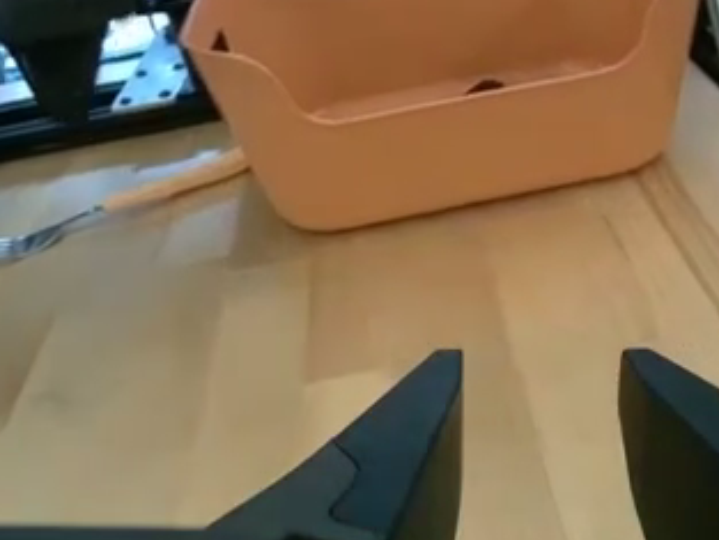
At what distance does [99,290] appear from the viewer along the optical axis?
1.439 feet

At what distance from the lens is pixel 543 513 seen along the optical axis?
0.262m

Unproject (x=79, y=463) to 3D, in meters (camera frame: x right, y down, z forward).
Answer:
(-0.117, 0.081, 0.337)

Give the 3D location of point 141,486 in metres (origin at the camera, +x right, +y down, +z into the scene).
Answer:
(-0.087, 0.087, 0.319)

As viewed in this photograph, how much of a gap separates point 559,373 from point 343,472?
0.846 ft

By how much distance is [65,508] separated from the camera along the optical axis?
319mm

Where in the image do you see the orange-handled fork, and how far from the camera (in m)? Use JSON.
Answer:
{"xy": [118, 201], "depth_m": 0.509}

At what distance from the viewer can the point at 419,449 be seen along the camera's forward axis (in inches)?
2.89

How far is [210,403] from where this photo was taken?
1.140 ft

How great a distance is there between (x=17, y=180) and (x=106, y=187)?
8.4 cm

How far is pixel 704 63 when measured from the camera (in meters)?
0.506

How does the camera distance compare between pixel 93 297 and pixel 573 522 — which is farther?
pixel 93 297

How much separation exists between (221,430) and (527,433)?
0.131 metres

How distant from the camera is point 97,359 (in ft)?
1.281

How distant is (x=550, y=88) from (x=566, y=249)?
0.083m

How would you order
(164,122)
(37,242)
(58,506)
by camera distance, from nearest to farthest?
(58,506), (37,242), (164,122)

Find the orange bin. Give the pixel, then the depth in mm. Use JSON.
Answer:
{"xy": [446, 58], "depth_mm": 527}

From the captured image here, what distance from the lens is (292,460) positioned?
12.18 inches

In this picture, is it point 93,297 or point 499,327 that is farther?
point 93,297
